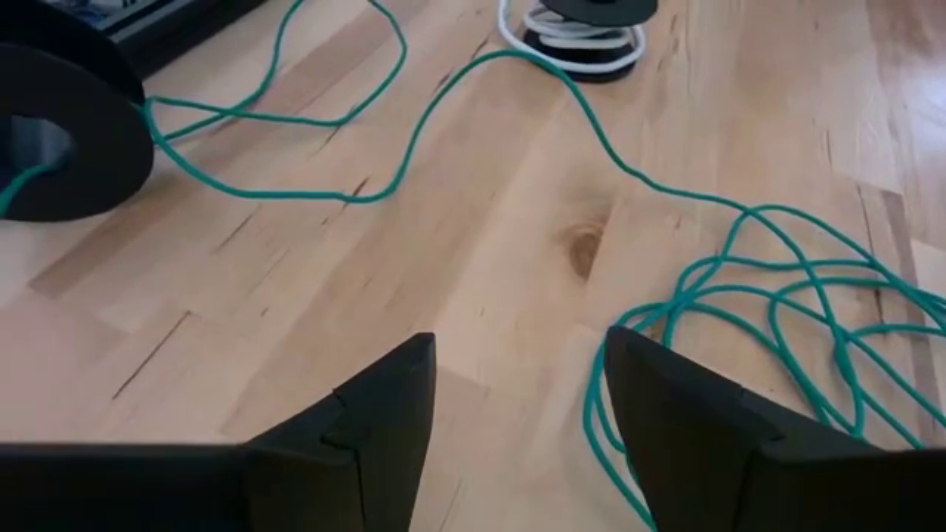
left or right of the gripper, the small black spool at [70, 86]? left
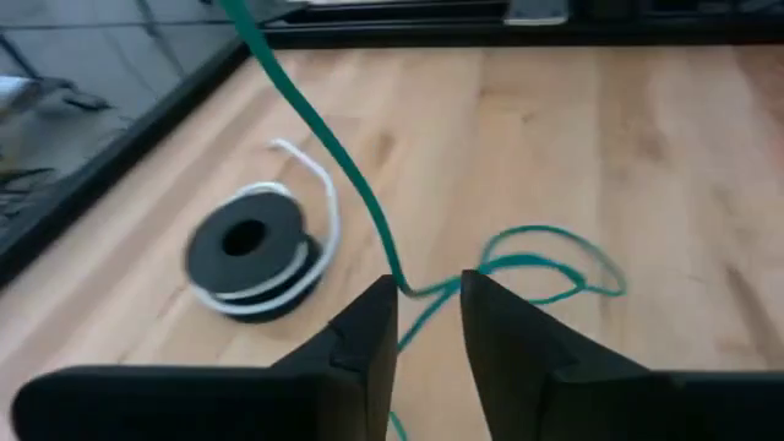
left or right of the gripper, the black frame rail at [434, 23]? right
